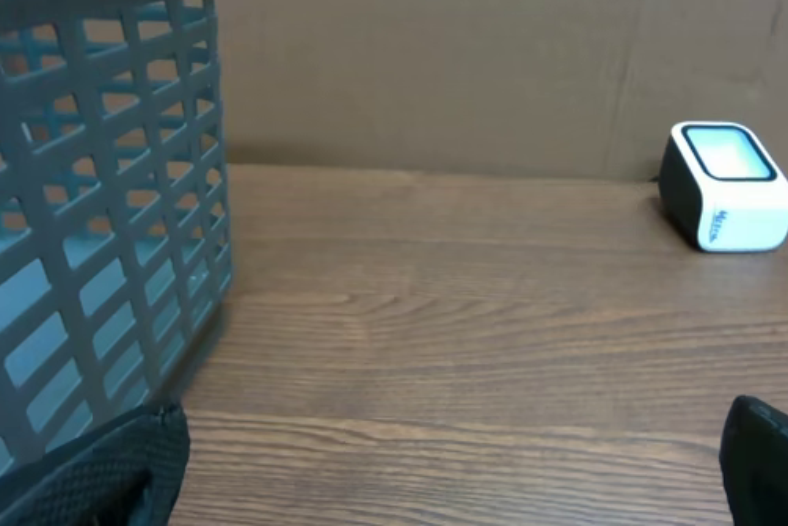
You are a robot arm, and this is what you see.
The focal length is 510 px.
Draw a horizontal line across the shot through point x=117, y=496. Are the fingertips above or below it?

above

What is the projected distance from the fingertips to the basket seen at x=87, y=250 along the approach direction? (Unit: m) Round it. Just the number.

0.11

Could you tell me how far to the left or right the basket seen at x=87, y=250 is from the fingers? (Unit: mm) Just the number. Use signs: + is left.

+146

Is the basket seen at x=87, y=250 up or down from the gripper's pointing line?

down

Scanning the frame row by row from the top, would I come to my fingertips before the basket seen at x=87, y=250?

no

